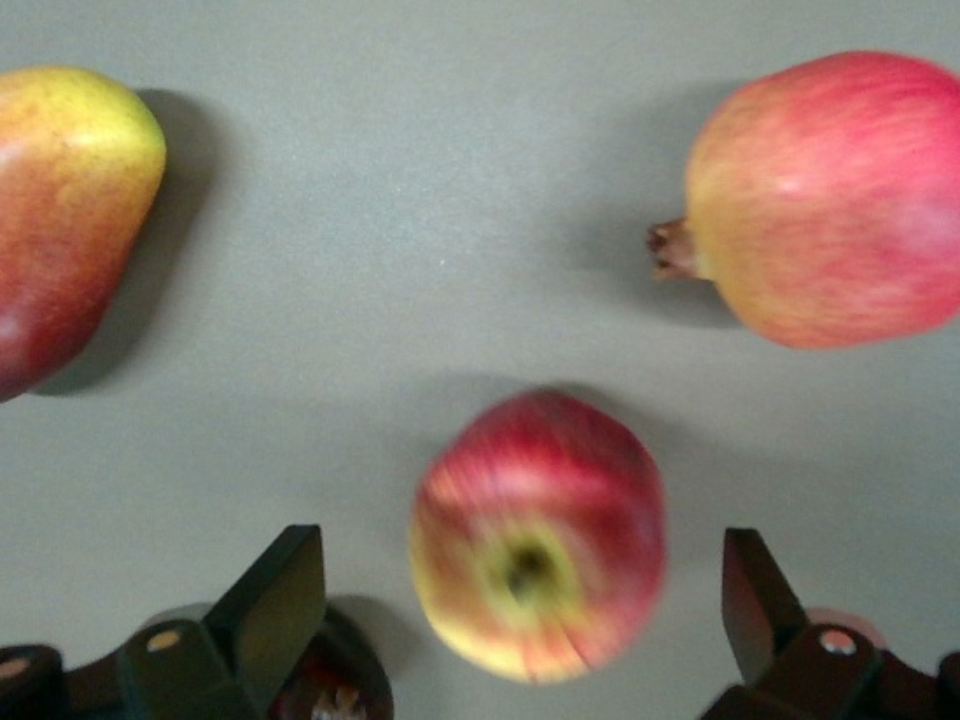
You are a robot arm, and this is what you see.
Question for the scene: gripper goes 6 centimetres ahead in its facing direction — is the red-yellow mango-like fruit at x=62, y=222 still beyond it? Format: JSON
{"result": false}
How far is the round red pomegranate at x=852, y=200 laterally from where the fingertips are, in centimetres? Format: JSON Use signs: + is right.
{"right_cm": 7.0}
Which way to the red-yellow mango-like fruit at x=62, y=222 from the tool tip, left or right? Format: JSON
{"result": "left"}
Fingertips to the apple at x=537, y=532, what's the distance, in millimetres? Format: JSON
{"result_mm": 9}
